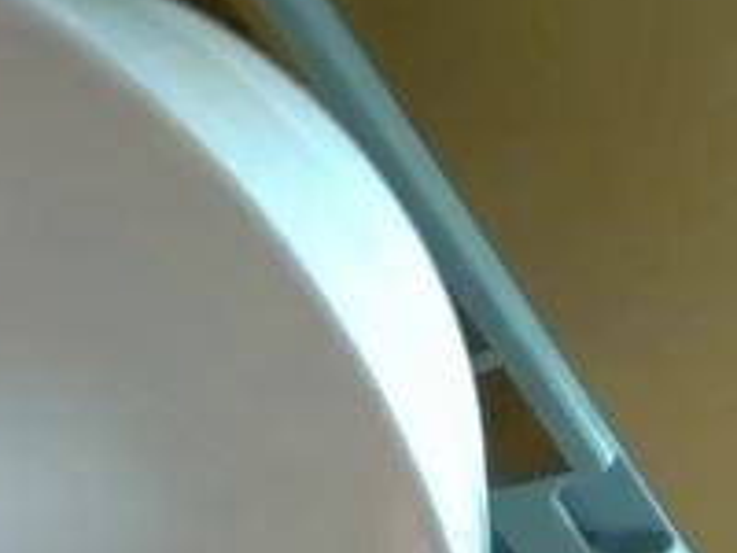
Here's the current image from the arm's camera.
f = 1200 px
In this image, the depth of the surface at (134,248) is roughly 12.9 cm.
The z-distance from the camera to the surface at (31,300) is 13.8 cm.
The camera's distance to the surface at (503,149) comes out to 40.3 cm.
